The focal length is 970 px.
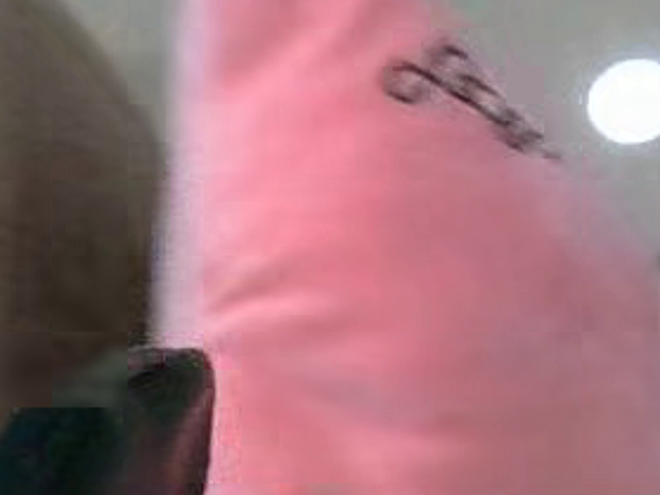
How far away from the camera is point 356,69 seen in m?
0.21

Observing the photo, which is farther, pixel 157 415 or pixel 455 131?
pixel 455 131

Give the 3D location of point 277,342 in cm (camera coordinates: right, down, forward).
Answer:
(-0.9, 1.8, 18.1)

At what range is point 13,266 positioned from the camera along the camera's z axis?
9.56 inches

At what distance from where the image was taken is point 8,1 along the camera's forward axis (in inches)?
12.18

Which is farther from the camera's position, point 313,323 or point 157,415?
point 313,323

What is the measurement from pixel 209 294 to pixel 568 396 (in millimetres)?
76

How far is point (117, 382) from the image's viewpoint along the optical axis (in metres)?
0.09

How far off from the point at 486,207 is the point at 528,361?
0.111 ft

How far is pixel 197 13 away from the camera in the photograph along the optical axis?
21.2 cm

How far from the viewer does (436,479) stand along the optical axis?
0.17m

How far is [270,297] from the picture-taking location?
0.18 m

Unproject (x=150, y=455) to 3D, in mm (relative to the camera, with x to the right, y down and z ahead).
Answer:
(-16, 18, 86)

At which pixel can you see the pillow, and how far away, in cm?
(434, 434), 17.7 cm

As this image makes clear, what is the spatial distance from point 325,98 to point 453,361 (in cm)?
6.2

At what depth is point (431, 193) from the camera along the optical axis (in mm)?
199

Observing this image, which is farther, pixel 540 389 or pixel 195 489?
pixel 540 389

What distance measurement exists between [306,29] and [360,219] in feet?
0.15
